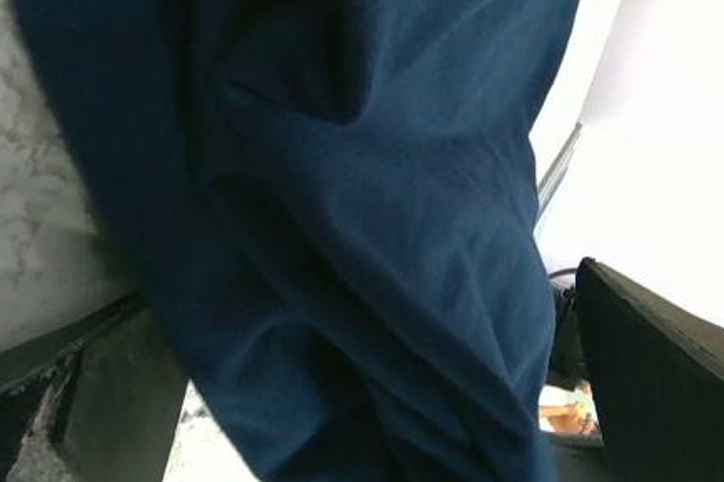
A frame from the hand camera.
Prompt: The navy cloth at (294, 4) — how far ahead of the fingertips along the approach axis? Reply in plain English.
Response: Estimated 0.005 m.

Prompt: hmm, the navy cloth at (294, 4)... left of my hand or right? Reply in plain English.
Response: Looks like left.

